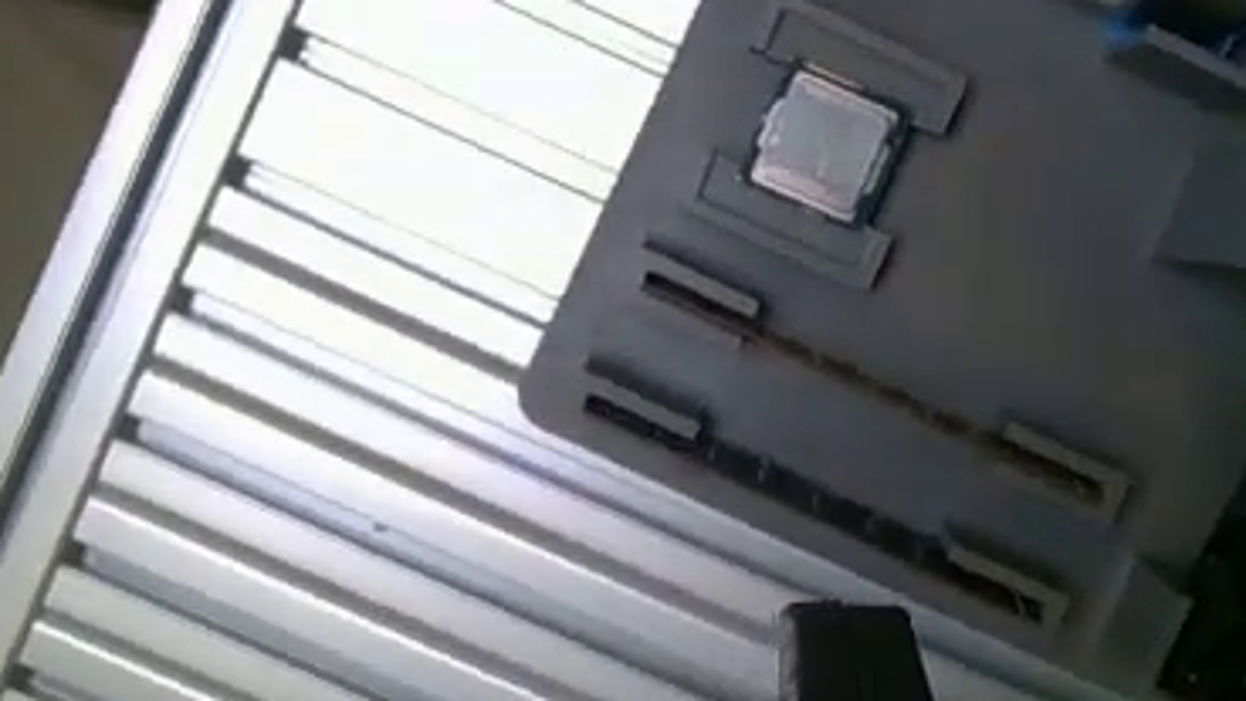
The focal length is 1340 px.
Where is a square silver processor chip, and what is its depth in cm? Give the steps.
Location: (827, 140)
Opposite edges: (763, 120), (885, 170)
Size in the image = √((885 - 763)² + (170 - 120)²) = 132 px
Real size ≈ 3.5 cm
Distance = focal length × real size / size in the image = 1340 × 3.5 / 132 = 35.5 cm
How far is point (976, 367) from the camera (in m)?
0.372
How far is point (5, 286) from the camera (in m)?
1.153
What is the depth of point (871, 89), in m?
0.360
